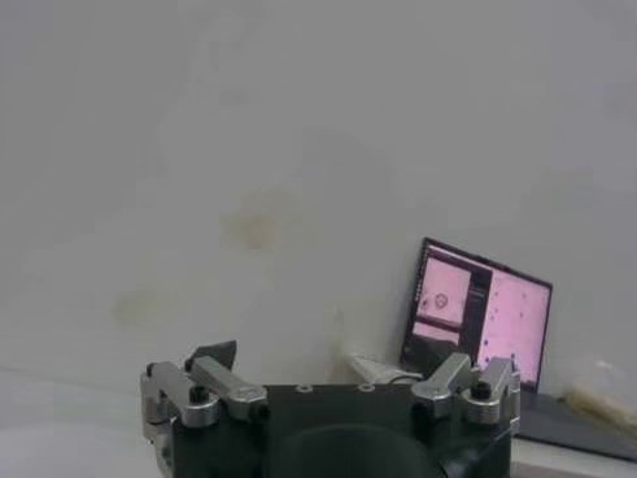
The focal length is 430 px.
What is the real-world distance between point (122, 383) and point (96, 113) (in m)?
0.431

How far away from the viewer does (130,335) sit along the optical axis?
26.62 inches

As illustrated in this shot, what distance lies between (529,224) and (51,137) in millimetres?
923

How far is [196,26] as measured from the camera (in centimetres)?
70.2

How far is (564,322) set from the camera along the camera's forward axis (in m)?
0.971

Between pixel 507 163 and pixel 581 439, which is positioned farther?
pixel 507 163

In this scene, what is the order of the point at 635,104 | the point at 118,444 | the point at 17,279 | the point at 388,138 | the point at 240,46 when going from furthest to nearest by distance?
the point at 635,104 > the point at 388,138 > the point at 240,46 > the point at 17,279 > the point at 118,444

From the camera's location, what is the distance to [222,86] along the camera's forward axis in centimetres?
71.5

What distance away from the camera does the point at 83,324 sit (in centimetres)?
65.3

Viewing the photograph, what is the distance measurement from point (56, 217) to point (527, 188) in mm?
902

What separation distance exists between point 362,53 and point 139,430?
72.1cm

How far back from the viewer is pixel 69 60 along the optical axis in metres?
0.648

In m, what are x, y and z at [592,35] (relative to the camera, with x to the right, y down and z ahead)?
(0.612, -0.454, 0.975)

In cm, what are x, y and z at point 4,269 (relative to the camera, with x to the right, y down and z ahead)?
(-47.0, 4.5, 61.8)

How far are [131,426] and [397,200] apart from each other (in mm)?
584

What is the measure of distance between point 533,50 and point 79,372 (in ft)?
3.500

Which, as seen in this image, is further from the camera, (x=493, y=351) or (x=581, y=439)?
(x=493, y=351)

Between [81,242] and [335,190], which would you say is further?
[335,190]

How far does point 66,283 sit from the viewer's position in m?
0.645

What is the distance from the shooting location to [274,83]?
74.3 cm

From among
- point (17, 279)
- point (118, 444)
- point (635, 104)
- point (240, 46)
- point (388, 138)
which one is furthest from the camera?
point (635, 104)

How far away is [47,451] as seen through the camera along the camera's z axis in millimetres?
451

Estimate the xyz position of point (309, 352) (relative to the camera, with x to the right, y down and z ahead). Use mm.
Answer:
(-17, 207, 776)
